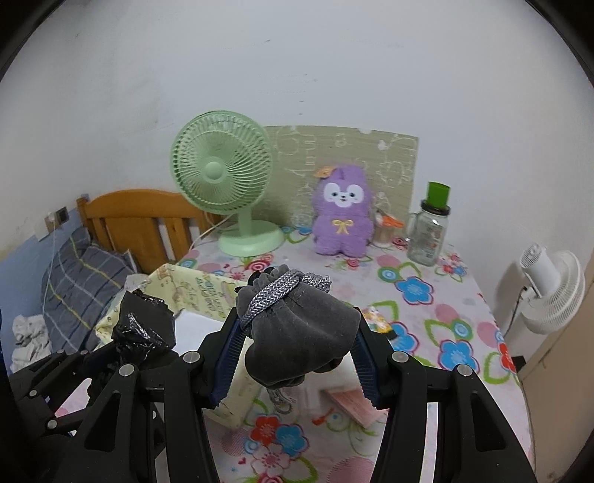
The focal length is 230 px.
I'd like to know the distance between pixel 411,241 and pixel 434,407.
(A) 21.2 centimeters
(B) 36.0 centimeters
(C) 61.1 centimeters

(B) 36.0 centimeters

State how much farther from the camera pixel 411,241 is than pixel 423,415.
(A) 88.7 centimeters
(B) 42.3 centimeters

(B) 42.3 centimeters

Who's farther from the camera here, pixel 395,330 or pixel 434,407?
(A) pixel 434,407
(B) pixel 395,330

(B) pixel 395,330

